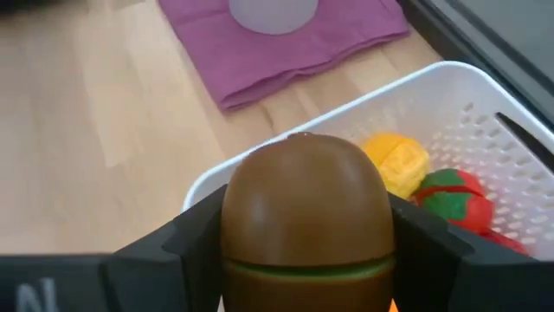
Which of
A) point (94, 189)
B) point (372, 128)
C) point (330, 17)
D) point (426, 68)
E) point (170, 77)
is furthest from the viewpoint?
point (330, 17)

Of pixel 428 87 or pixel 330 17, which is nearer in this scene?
pixel 428 87

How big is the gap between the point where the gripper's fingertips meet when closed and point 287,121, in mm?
154

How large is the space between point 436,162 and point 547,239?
0.264 feet

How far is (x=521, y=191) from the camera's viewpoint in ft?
0.595

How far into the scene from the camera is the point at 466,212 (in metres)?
0.180

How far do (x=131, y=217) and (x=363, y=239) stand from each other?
0.662 ft

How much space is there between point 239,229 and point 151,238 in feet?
0.071

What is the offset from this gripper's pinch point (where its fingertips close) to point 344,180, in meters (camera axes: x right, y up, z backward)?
(0.008, 0.011, 0.033)

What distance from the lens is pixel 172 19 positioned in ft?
0.966

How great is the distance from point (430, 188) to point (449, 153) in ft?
0.137

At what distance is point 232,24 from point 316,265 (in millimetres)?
283

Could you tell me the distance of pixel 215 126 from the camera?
252mm

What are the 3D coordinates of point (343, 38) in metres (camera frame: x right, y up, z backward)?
(0.068, 0.117, -0.283)

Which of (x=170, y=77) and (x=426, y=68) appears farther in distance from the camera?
(x=170, y=77)

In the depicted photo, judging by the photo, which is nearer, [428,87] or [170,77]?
[428,87]

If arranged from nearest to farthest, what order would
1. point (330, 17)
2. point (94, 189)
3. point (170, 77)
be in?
point (94, 189)
point (170, 77)
point (330, 17)

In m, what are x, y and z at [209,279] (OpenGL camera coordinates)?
(-0.017, -0.032, -0.072)

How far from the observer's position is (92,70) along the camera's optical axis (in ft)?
0.905

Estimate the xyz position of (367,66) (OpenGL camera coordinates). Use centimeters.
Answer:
(9.2, 8.9, -28.3)

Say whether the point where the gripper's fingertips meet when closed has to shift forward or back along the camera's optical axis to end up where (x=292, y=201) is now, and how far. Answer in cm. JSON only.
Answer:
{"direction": "back", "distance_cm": 3.6}

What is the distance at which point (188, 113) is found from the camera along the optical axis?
0.844ft

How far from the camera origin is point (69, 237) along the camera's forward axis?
21.2cm

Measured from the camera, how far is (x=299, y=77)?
275 mm

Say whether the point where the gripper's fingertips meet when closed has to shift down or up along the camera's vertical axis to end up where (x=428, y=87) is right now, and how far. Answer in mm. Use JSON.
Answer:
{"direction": "up", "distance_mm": 63}

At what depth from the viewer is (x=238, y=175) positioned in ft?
0.278

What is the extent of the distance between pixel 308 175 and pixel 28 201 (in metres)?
0.255
